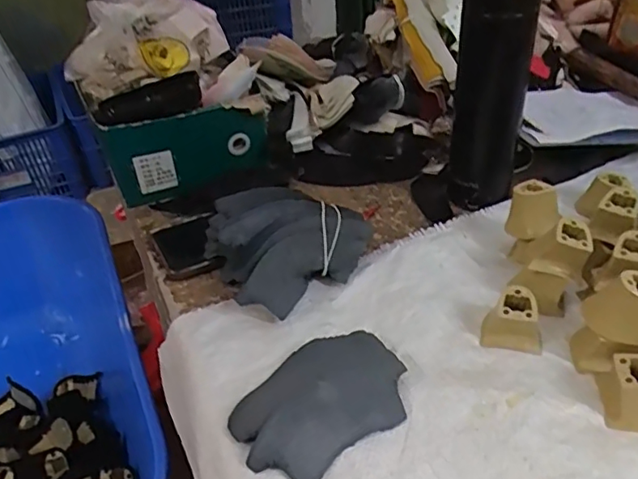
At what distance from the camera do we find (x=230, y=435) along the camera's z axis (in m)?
0.373

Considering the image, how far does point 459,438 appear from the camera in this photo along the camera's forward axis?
36.4 centimetres

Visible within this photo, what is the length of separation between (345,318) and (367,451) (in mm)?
122

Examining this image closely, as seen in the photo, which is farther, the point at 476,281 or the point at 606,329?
the point at 476,281

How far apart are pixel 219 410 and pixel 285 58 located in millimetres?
486

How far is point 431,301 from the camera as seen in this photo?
1.533 ft

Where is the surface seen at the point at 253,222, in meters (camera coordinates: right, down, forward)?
(-0.056, -0.015, 0.473)

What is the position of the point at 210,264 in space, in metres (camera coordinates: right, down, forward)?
(-0.101, 0.024, 0.514)

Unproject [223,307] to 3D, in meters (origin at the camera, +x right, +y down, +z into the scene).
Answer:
(-0.081, 0.058, 0.472)

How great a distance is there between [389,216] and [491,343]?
0.640ft

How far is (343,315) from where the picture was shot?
0.458 m

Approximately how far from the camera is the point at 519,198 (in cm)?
48.4

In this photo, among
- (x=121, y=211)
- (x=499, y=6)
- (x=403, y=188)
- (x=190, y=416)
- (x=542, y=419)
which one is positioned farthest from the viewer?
(x=121, y=211)

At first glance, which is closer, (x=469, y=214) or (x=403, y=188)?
(x=469, y=214)

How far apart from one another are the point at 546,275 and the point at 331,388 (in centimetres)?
19.5

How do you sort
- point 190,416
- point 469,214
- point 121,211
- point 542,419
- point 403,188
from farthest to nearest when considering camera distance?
point 121,211 > point 403,188 > point 469,214 > point 190,416 > point 542,419

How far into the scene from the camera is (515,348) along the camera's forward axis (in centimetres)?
42.2

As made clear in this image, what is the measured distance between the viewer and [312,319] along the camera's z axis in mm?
458

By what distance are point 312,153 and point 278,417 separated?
0.369m

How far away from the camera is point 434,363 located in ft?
1.365

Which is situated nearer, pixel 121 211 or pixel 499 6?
pixel 499 6

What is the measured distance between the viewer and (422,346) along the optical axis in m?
0.428

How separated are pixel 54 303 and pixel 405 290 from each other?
573 millimetres
